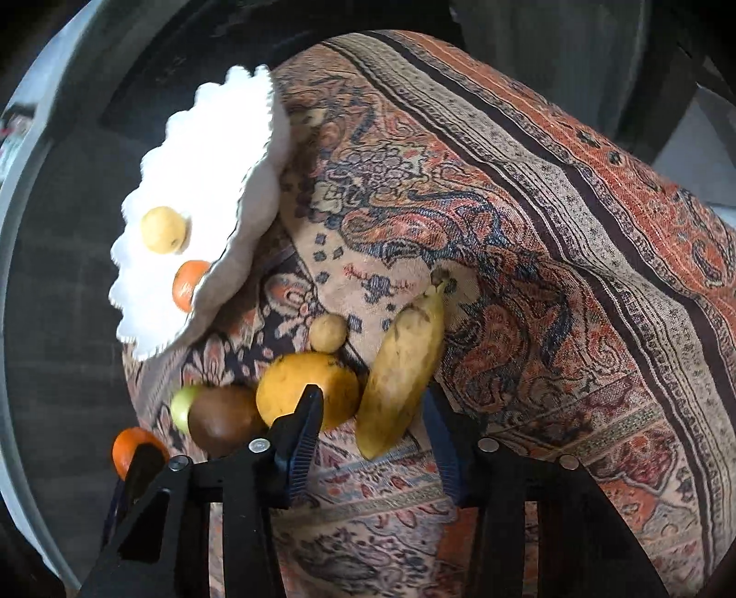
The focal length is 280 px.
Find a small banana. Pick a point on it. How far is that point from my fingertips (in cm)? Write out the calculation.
Where the fingertips would meet: pixel (374, 394), depth ≈ 12.9 cm
Small banana: pixel (407, 360), depth ≈ 12.9 cm
Ahead = object depth - fingertip depth = 12.9 - 12.9 = 0.0 cm
Right of the fingertips ≈ 1.5 cm
Down from the fingertips ≈ -1.6 cm
Straight-line distance = sqrt(ahead^2 + right^2 + down^2) = sqrt(0.0^2 + 1.5^2 + (-1.6)^2) = 2.2 cm
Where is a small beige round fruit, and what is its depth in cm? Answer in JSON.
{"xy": [162, 225], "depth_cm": 21.6}
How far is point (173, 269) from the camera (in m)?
0.256
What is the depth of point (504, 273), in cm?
13.3
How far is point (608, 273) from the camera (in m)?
0.105
